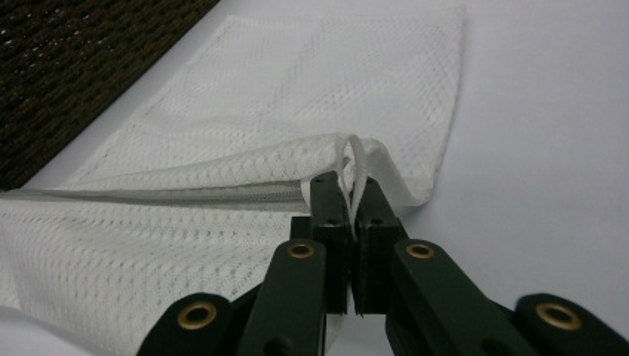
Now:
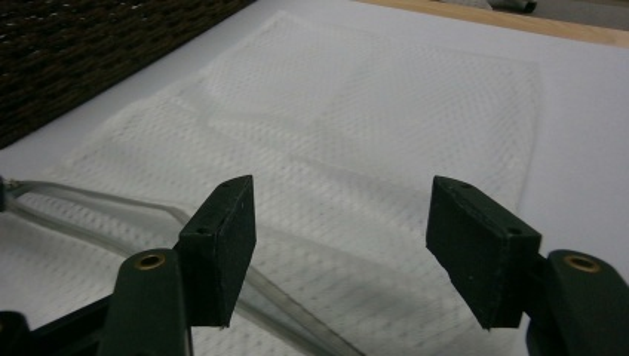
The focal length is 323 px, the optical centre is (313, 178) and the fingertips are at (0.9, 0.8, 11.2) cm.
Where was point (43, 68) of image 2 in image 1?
[36, 113]
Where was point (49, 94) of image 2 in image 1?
[46, 134]
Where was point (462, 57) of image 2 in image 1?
[392, 20]
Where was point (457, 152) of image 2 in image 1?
[387, 112]
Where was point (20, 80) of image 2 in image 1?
[19, 128]
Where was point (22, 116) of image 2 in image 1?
[29, 157]
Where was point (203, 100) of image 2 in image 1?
[165, 116]
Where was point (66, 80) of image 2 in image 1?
[57, 119]
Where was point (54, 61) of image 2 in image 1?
[43, 105]
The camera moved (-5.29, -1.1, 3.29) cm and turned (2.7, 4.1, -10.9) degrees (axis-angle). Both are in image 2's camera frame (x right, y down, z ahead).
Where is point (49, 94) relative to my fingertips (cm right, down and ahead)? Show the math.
Same point in image 1: (46, 134)
Lens distortion: small
With the camera's turn undone = (46, 134) rotated by (-2.7, -4.1, 10.9) degrees = (20, 92)
Parallax in x = 20 - 49 = -29 px
Pixels from centre = 20 - 313 = -293 px
Depth = (focal length * move right - pixels from centre * move ahead) / parallax = (323 * (-5.29) - (-293) * 3.29) / (-29) = (-1708.67 - (-963.97)) / (-29) = -744.7 / (-29) = 25.7 cm
Right of the camera: about -21.2 cm
Down from the camera: about -6.8 cm
Offset = (right, down, depth) - fingertips = (-21.2, -6.8, 25.7) - (0.9, 0.8, 11.2) = (-22.1, -7.6, 14.5) cm
Would closing now pinch that exact spot? no
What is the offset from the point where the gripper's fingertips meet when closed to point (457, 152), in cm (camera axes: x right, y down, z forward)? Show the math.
Same point in image 1: (387, 112)
Lens distortion: small
With the camera's turn undone = (387, 112) rotated by (-2.7, -4.1, 10.9) degrees = (372, 141)
Parallax in x = 372 - 457 = -85 px
Pixels from centre = 372 - 313 = 59 px
Depth = (focal length * move right - pixels from centre * move ahead) / parallax = (323 * (-5.29) - 59 * 3.29) / (-85) = (-1708.67 - 194.11) / (-85) = -1902.78 / (-85) = 22.4 cm
Right of the camera = (x - centre x) * depth / focal length = (457 - 313) * 22.4 / 323 = 10.0 cm
Down from the camera = (y - centre y) * depth / focal length = (152 - 178) * 22.4 / 323 = -1.8 cm
Offset = (right, down, depth) - fingertips = (10.0, -1.8, 22.4) - (0.9, 0.8, 11.2) = (9.1, -2.6, 11.2) cm
Would closing now pinch that exact spot? no
